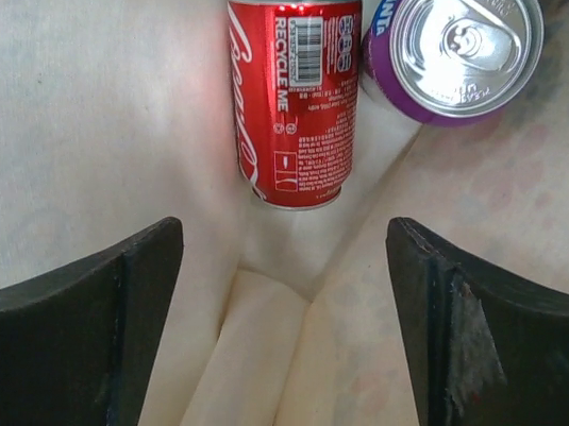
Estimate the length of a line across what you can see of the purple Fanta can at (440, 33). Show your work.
Physical size ~ 6.2 cm
Opposite edges: (380, 4), (530, 77)
Size in pixels = sqrt((530 - 380)**2 + (77 - 4)**2) = 167 px
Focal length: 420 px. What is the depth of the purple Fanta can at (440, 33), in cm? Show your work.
Distance from the camera = focal length * physical size / size in pixels = 420 * 6.2 / 167 = 15.6 cm
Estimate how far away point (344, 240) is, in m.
0.285
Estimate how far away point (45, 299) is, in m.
0.072
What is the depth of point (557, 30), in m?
0.180
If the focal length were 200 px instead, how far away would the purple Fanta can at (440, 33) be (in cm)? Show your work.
Distance from the camera = focal length * physical size / size in pixels = 200 * 6.2 / 167 = 7.4 cm
